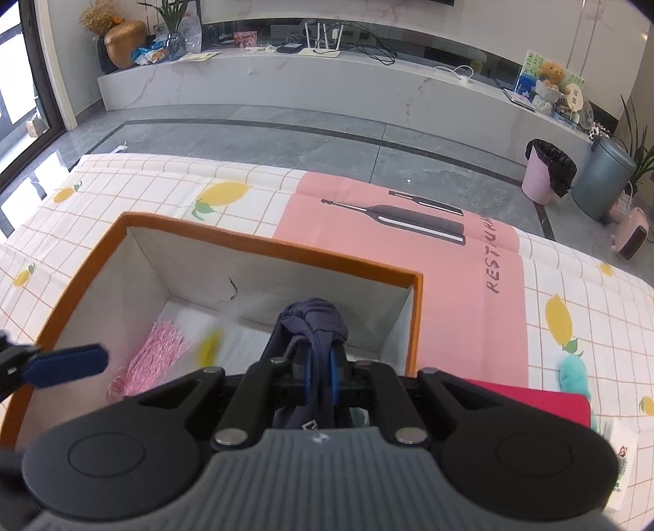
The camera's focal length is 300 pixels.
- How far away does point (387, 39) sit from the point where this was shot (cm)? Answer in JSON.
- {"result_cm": 121.8}
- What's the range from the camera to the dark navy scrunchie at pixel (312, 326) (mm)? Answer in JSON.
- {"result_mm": 135}
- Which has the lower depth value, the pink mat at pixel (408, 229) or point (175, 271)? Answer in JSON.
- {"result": "point (175, 271)"}
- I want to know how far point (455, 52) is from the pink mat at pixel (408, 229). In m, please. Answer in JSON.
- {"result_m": 1.523}
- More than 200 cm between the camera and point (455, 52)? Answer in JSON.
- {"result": false}
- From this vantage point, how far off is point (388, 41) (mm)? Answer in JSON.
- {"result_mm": 1233}
